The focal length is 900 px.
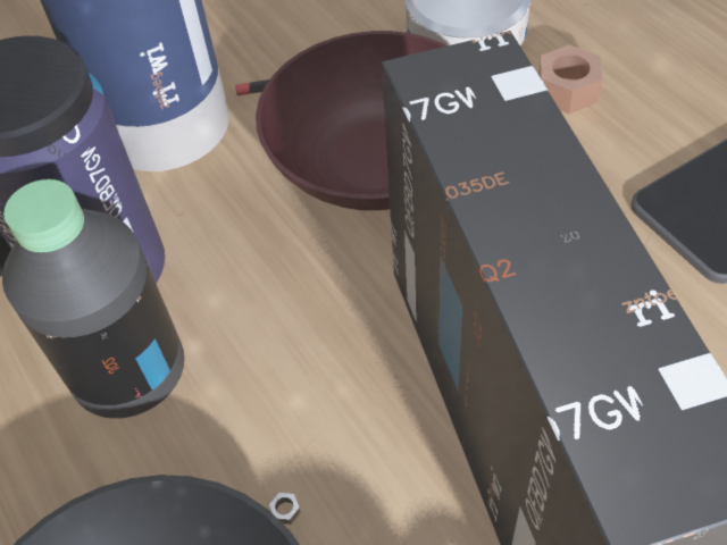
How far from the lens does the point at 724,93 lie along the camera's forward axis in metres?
0.587

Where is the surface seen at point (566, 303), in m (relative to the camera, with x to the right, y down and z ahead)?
(0.070, 0.011, 0.309)

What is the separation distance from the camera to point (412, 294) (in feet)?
1.546

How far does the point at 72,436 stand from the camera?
0.469 metres

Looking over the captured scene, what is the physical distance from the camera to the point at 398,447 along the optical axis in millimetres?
454

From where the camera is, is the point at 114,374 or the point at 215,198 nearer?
the point at 114,374

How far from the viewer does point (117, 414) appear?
1.544ft

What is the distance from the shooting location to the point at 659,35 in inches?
24.57

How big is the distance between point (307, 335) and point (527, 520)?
185 millimetres

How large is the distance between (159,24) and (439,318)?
230 mm

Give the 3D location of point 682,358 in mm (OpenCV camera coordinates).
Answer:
(105, 28, 294)

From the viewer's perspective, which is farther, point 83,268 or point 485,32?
point 485,32

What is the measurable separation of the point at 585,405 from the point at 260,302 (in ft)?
0.858

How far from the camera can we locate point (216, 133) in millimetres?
583

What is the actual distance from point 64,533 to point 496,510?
0.642 ft

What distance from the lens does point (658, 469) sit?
27.2cm

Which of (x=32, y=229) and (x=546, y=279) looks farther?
(x=32, y=229)
